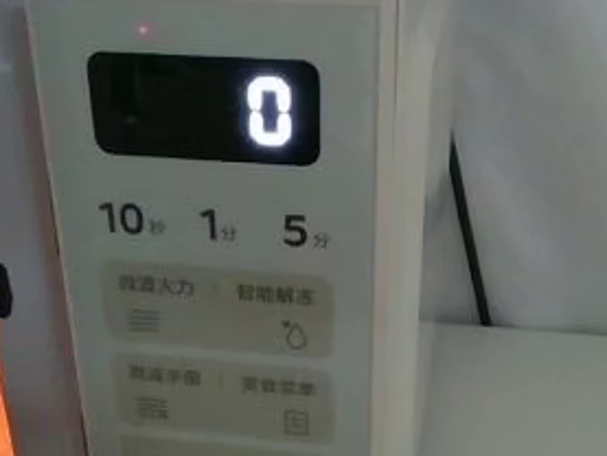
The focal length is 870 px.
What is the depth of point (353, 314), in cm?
20.6
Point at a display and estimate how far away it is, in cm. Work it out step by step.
Position in the image: (233, 110)
Opposite edges: (91, 102), (318, 114)
Span in the image = √((318 − 91)² + (114 − 102)²) = 227 px
Actual span ≈ 5.2 cm
Distance from the camera = focal length × actual span / span in the image = 870 × 5.2 / 227 = 19.9 cm
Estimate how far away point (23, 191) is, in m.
0.205
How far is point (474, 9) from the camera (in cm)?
45.2
